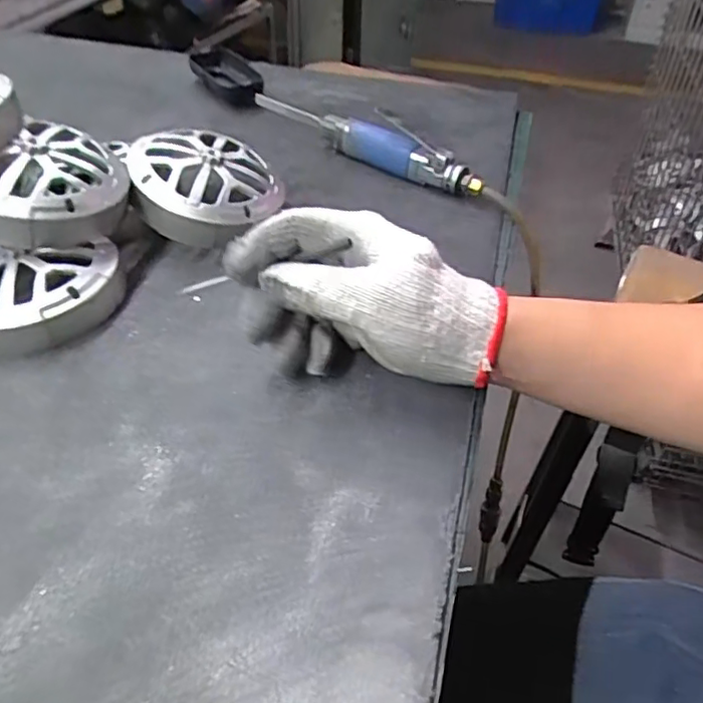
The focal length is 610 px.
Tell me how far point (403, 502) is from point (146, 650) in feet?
0.454

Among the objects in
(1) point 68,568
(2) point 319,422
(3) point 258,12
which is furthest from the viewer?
(3) point 258,12

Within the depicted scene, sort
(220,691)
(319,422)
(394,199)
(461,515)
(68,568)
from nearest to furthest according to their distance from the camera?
(220,691) < (68,568) < (461,515) < (319,422) < (394,199)

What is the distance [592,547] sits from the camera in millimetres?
725

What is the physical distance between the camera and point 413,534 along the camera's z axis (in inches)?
12.16

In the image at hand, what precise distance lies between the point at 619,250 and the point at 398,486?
1.488m

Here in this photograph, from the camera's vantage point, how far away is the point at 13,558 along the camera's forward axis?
0.293m

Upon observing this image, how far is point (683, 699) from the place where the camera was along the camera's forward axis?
364 millimetres

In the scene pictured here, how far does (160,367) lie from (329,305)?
12.6cm

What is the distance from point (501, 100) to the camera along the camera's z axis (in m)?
0.688

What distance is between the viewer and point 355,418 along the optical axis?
0.362m

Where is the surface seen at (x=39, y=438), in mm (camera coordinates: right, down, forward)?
(-176, 49, 345)

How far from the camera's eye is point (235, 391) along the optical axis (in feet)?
1.222

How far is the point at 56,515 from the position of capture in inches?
12.23

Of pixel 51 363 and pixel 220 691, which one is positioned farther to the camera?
pixel 51 363

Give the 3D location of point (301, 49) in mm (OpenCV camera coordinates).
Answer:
(-156, -946, 1920)

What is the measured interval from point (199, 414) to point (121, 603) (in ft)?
0.374

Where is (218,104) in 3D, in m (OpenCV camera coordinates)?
(-0.140, -0.260, 0.647)

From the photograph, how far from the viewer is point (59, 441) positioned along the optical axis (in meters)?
0.343

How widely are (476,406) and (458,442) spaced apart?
28 millimetres

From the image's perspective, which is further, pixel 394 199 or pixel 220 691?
pixel 394 199

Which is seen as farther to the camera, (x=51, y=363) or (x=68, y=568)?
(x=51, y=363)

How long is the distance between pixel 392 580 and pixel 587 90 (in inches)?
106.77
